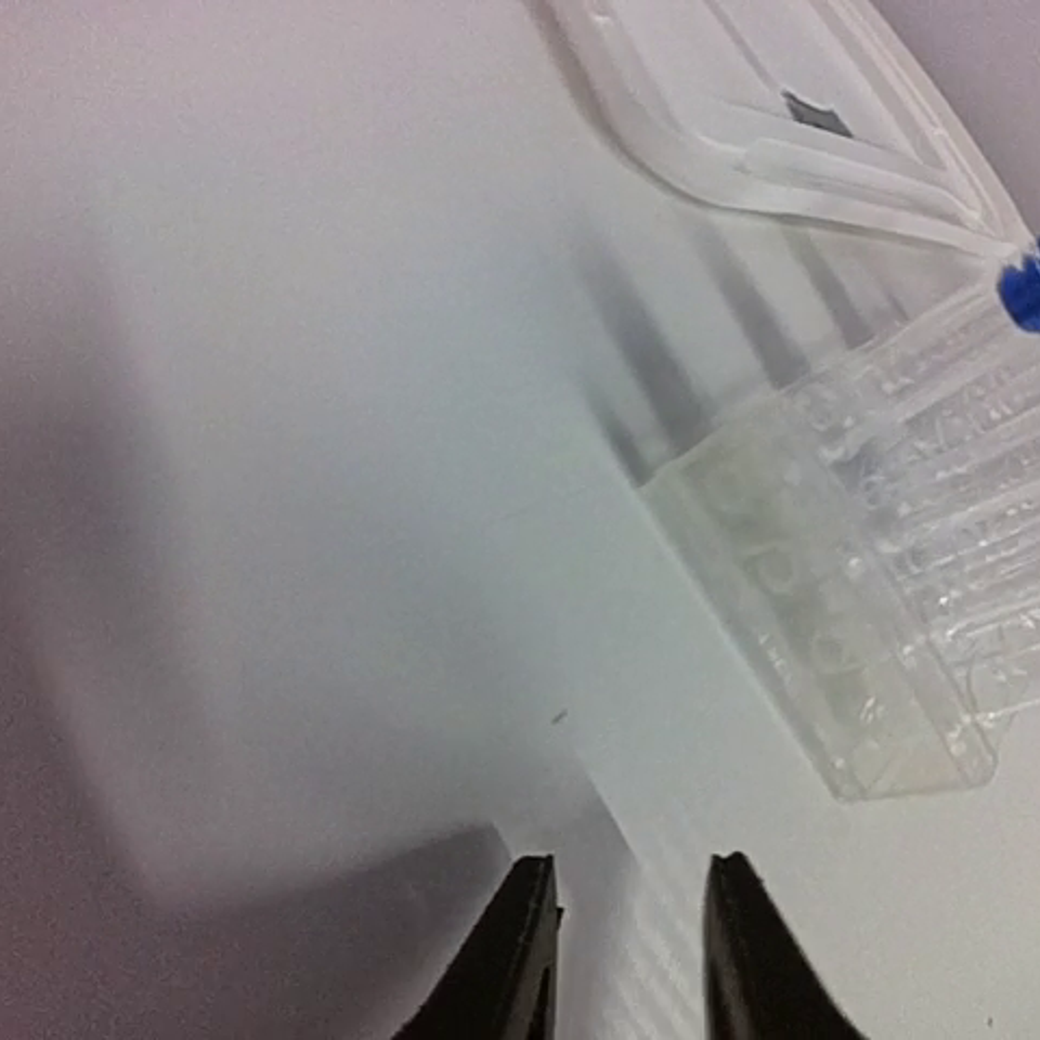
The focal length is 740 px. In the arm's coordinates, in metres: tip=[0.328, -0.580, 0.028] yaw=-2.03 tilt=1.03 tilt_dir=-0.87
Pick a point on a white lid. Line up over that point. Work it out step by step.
White lid: at (796, 109)
Where the gripper would land: (589, 884)
Error right in the picture ≈ 0.069 m
Error up in the picture ≈ 0.236 m
Picture right, in the arm's axes = (cos(yaw), sin(yaw)) = (cos(-2.03), sin(-2.03)) = (-0.443, -0.896)
Picture up, in the arm's axes = (-sin(yaw), cos(yaw)) = (0.896, -0.443)
Move = error right * picture right + error up * picture up = 0.069 * (-0.443, -0.896) + 0.236 * (0.896, -0.443) = (0.181, -0.166) m
Target = tip + move = (0.328, -0.580) + (0.181, -0.166) = (0.509, -0.746) m
Distance to move = sqrt(0.181^2 + (-0.166)^2) = 0.246 m
Lined up already (within 0.02 m)? 0.246 >= 0.02, so no
